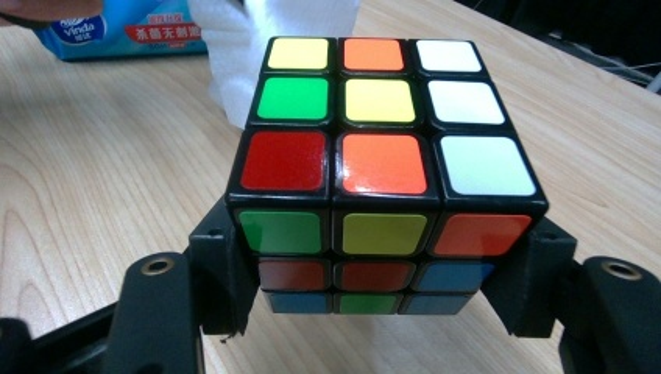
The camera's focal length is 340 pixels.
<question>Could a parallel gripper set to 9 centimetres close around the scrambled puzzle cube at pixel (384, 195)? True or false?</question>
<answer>true</answer>
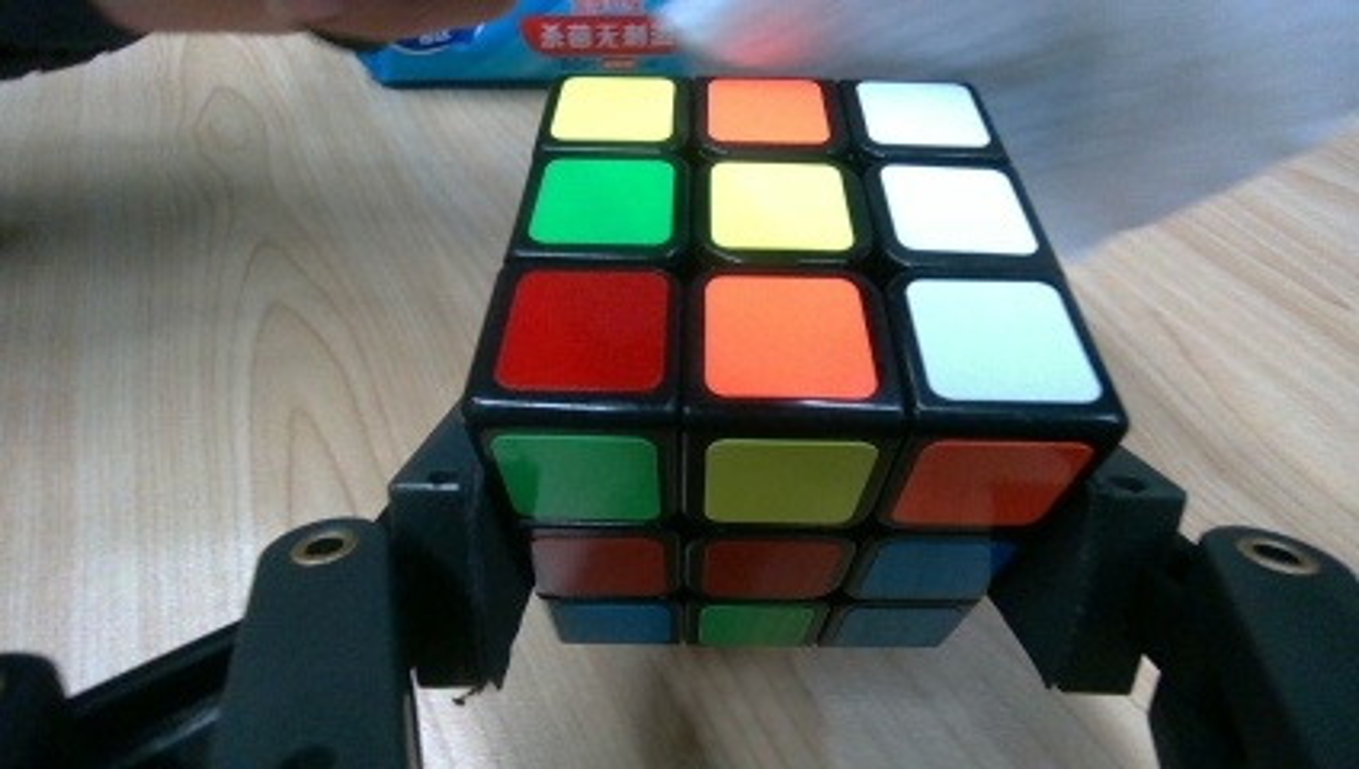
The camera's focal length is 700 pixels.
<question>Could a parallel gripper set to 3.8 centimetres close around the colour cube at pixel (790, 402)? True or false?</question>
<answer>false</answer>
